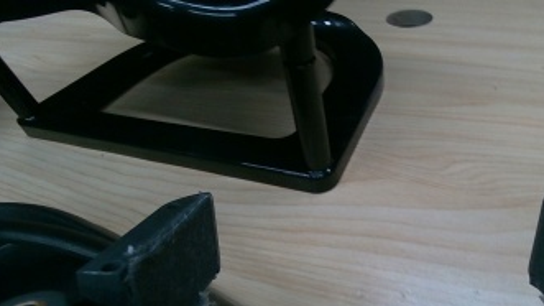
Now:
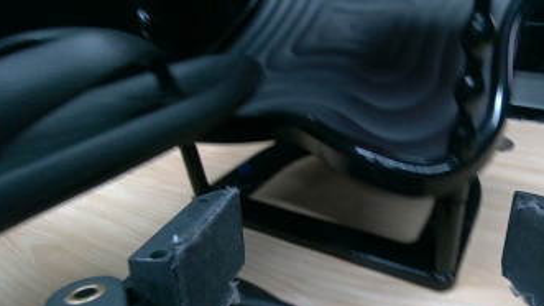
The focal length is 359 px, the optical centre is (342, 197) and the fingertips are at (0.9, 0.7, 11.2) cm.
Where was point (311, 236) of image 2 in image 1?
[165, 147]
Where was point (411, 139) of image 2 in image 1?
out of view
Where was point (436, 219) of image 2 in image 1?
[291, 96]
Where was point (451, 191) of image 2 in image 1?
[291, 37]
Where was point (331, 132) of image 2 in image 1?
out of view
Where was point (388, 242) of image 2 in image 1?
[254, 140]
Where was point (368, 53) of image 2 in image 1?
out of view
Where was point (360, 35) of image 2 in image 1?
out of view
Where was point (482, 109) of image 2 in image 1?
out of view
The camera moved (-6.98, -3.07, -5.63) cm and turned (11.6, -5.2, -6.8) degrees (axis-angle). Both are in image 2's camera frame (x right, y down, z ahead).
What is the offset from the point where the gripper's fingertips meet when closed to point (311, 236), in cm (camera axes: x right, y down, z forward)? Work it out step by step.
In image 1: (165, 147)
Lens distortion: small
With the camera's turn undone = (165, 147) rotated by (-11.6, 5.2, 6.8) degrees = (208, 203)
Parallax in x = 208 − 311 = -103 px
Pixels from centre = 208 − 342 = -134 px
Depth = (focal length × move right − pixels from centre × move ahead) / parallax = (359 × (-6.98) − (-134) × (-5.63)) / (-103) = (-2505.82 − 754.42) / (-103) = -3260.24 / (-103) = 31.7 cm
Right of the camera = (x − centre x) × depth / focal length = (311 − 342) × 31.7 / 359 = -2.7 cm
Down from the camera = (y − centre y) × depth / focal length = (236 − 197) × 31.7 / 359 = 3.4 cm
From the fingertips = (right, down, depth) − fingertips = (-2.7, 3.4, 31.7) − (0.9, 0.7, 11.2) = (-3.6, 2.7, 20.5) cm
Is that point where the fingertips would close? no
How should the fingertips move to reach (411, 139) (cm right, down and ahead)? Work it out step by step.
In image 1: out of view, so can't triangulate
Estimated depth ≈ 23.3 cm
Right of the camera = (x − centre x) × depth / focal length = (411 − 342) × 23.3 / 359 = 4.5 cm
Down from the camera = (y − centre y) × depth / focal length = (139 − 197) × 23.3 / 359 = -3.8 cm
From the fingertips = (right, down, depth) − fingertips = (4.5, -3.8, 23.3) − (0.9, 0.7, 11.2) = (3.6, -4.5, 12.1) cm
Is that point where the fingertips would close? no
